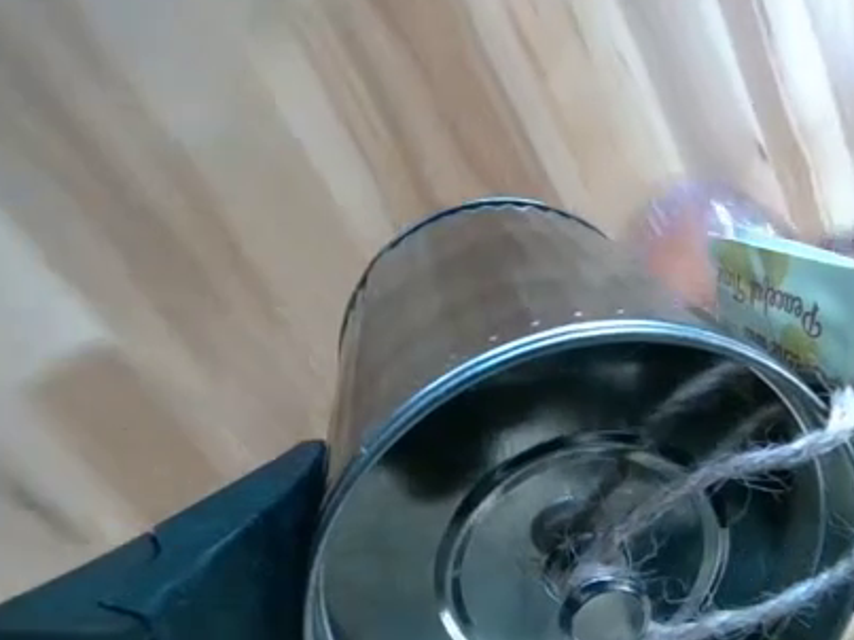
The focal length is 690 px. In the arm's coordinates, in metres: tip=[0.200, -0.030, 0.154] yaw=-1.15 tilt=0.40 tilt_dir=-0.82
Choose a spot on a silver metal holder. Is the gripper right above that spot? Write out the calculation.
Silver metal holder: pixel (590, 499)
Going straight down, the gripper lands at: (593, 466)
Offset right in the picture ~ -0.010 m
Offset up in the picture ~ 0.004 m
Picture right, in the arm's axes = (cos(yaw), sin(yaw)) = (cos(-1.15), sin(-1.15)) = (0.408, -0.913)
Picture up, in the arm's axes = (-sin(yaw), cos(yaw)) = (0.913, 0.408)
Move = offset right * picture right + offset up * picture up = -0.010 * (0.408, -0.913) + 0.004 * (0.913, 0.408) = (0.000, 0.011) m
Goal = tip + move = (0.200, -0.030) + (0.000, 0.011) = (0.200, -0.019) m
Distance to move = sqrt(0.000**2 + 0.011**2) = 0.011 m
Lined up (within 0.02 m)? 0.011 < 0.02, so yes
